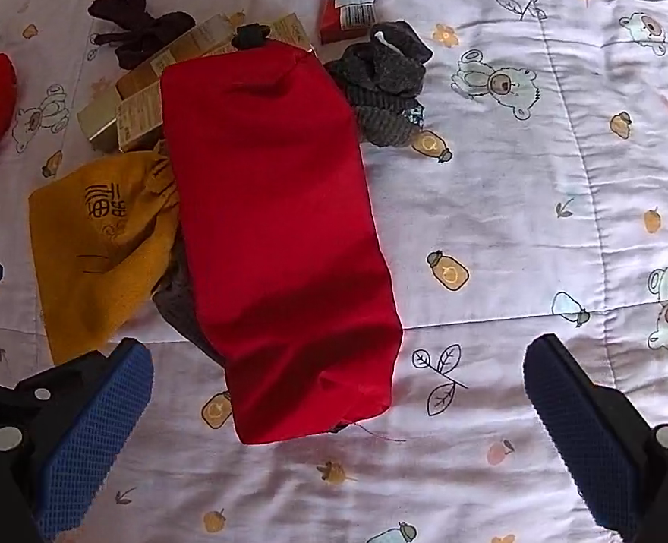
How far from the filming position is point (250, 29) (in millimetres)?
191

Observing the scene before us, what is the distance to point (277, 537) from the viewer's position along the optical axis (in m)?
0.22

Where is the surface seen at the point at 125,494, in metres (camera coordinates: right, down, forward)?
(-0.122, 0.136, 0.235)

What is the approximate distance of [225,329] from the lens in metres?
0.21

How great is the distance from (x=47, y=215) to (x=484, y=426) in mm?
289

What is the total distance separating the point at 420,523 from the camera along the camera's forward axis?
0.22 meters

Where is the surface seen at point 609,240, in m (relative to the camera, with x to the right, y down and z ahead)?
(0.158, -0.013, 0.233)

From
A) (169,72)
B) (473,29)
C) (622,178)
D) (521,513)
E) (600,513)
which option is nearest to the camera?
(600,513)

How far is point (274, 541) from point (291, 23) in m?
0.29

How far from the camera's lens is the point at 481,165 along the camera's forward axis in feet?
0.82

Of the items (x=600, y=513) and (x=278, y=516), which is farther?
(x=278, y=516)

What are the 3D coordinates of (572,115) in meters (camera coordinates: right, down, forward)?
(0.147, -0.092, 0.247)

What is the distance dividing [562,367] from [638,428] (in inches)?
1.04

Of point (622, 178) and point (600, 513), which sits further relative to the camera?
point (622, 178)

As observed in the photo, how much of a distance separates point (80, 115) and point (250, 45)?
6.03 inches

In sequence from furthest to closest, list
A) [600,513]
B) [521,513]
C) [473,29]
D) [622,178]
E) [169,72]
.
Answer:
[473,29] → [622,178] → [521,513] → [169,72] → [600,513]

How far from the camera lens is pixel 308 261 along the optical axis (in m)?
0.22

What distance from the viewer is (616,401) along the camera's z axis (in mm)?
82

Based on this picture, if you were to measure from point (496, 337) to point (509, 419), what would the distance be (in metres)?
0.04

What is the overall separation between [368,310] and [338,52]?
16.6cm

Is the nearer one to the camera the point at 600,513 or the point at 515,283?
the point at 600,513

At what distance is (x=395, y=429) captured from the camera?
23.0 centimetres

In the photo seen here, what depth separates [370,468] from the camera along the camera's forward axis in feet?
0.74
